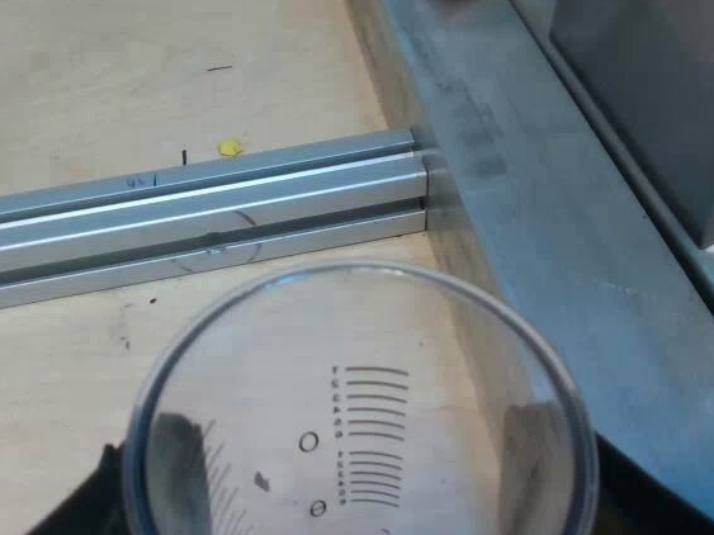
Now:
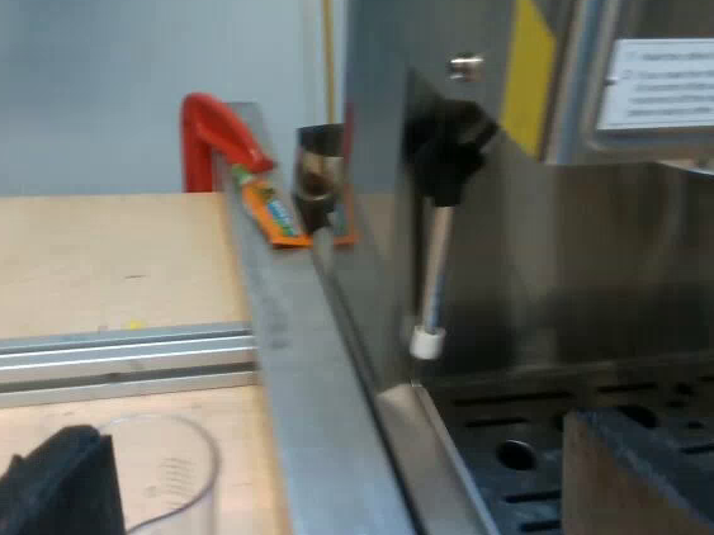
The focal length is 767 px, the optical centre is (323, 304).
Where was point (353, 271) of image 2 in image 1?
[616, 18]
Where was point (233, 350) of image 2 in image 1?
[399, 180]
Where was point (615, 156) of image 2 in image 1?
out of view
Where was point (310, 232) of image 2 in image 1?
out of view
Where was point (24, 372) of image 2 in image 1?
[77, 244]
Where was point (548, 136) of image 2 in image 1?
out of view
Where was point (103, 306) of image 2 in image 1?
[179, 121]
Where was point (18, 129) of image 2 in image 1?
out of view
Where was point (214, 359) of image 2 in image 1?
[370, 197]
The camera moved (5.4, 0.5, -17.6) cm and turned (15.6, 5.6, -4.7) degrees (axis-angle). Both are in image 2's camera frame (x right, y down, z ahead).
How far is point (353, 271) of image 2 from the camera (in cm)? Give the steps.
Match in image 1: (616, 18)
Lens distortion: small
Without the rotation = (616, 18) rotated by (-15.6, -5.6, 4.7) degrees = (531, 263)
Shift in x = 531 - 353 = 178 px
Pixels from centre = 531 - 323 = 208 px
Depth = (focal length × move right - pixels from centre × move ahead) / shift = (767 × 5.4 - 208 × (-17.6)) / 178 = (4141.8 - (-3660.8)) / 178 = 7802.6 / 178 = 43.8 cm
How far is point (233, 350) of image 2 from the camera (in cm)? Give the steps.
Match in image 1: (399, 180)
Lens distortion: small
Without the rotation = (399, 180) rotated by (-15.6, -5.6, 4.7) degrees = (324, 394)
Shift in x = 324 - 233 = 91 px
Pixels from centre = 324 - 323 = 1 px
Depth = (focal length × move right - pixels from centre × move ahead) / shift = (767 × 5.4 - 1 × (-17.6)) / 91 = (4141.8 - (-17.6)) / 91 = 4159.4 / 91 = 45.7 cm
